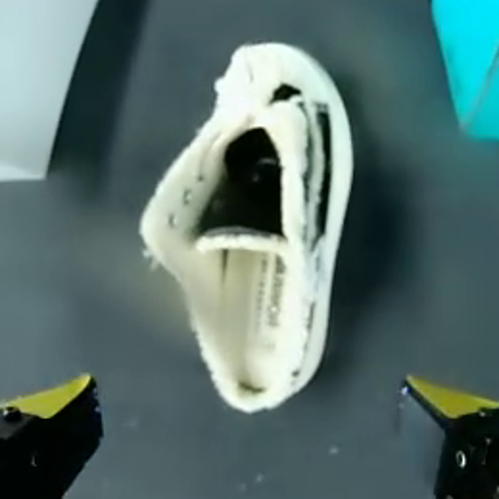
**Let me know whether the sneaker seen at <252, 231> exceeds 20 cm in width.
a: No b: Yes**
a

